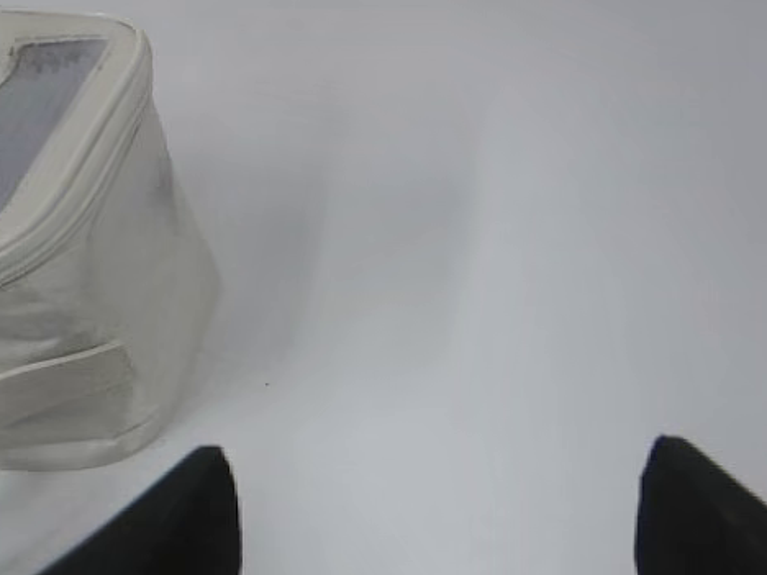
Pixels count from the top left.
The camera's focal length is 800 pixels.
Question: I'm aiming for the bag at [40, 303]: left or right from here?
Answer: left

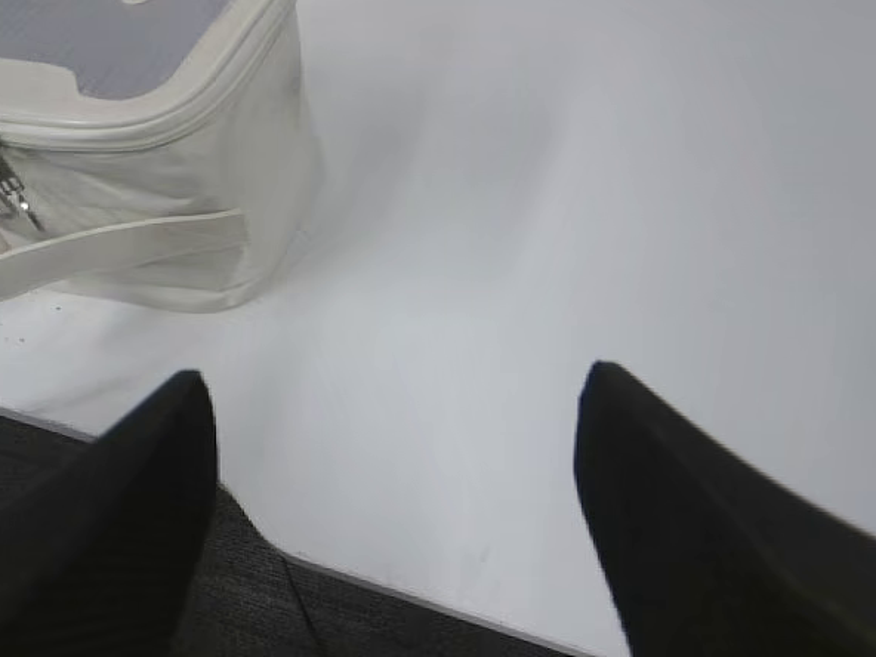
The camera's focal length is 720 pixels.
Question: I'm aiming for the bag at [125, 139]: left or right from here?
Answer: left

